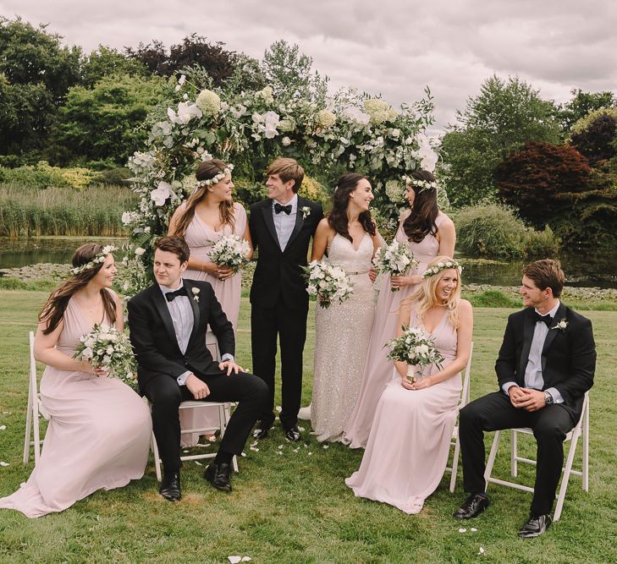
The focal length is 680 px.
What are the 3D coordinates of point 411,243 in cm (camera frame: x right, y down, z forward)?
(90, -33, 595)

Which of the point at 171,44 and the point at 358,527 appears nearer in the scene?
the point at 358,527

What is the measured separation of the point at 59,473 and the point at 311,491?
1.75m

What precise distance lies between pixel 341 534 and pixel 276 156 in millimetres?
3844

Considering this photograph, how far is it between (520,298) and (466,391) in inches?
447

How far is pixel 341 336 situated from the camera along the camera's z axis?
6062 millimetres

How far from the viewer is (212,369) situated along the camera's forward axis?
5.20 meters

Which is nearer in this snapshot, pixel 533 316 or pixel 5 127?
pixel 533 316

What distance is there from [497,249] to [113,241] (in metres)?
13.8

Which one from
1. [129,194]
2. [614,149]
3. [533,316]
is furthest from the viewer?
[614,149]

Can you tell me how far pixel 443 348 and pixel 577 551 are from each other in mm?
1689

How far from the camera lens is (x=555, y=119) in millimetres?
45562

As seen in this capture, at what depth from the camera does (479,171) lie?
112 ft

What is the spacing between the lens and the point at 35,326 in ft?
33.8

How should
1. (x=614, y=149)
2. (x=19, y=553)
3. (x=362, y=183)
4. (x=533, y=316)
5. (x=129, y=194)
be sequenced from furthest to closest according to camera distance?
(x=614, y=149) > (x=129, y=194) > (x=362, y=183) > (x=533, y=316) > (x=19, y=553)

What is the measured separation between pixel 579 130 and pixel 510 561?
39.1 meters

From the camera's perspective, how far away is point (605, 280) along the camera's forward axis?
845 inches

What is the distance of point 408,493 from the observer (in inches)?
190

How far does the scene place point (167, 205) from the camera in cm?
641

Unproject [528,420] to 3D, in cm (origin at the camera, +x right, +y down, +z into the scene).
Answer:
(154, 97, 475)

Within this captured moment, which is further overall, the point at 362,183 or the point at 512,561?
the point at 362,183

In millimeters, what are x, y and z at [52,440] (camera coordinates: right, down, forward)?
(-1782, 1109, 4738)

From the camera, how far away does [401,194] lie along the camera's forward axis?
663 cm
